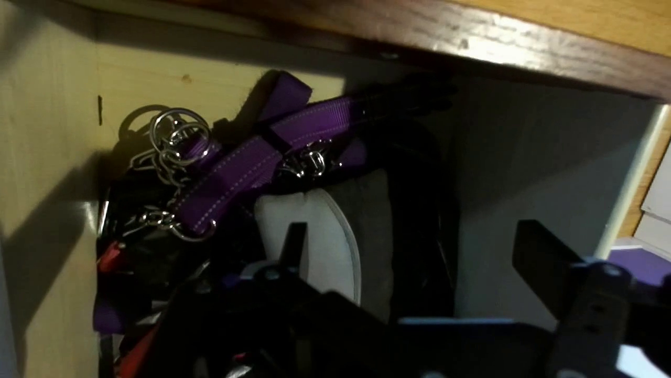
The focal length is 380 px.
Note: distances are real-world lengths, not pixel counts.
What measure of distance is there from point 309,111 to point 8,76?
0.180m

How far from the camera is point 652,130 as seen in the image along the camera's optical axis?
20.3 centimetres

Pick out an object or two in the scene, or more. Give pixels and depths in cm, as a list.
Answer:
- open drawer [47, 173]: 15.9 cm
- bag [335, 236]: 26.6 cm

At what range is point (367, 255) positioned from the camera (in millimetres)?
283

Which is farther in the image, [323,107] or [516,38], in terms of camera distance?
[323,107]

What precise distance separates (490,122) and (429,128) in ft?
0.173

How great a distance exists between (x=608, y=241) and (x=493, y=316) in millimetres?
102

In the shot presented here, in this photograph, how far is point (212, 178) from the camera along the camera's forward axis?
247 mm

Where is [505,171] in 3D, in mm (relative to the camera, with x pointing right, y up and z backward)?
(125, 14, -288)

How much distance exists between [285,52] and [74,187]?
0.160m

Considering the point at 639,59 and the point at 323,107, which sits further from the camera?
the point at 323,107

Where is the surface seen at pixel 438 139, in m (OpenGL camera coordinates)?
(0.090, 0.046, -0.345)

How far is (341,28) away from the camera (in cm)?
11.6

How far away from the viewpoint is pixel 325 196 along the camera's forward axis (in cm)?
26.7

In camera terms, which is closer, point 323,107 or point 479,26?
point 479,26

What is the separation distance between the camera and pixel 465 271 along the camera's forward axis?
0.321m

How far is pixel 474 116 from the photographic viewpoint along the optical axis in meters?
0.319

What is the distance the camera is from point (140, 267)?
25.3 centimetres
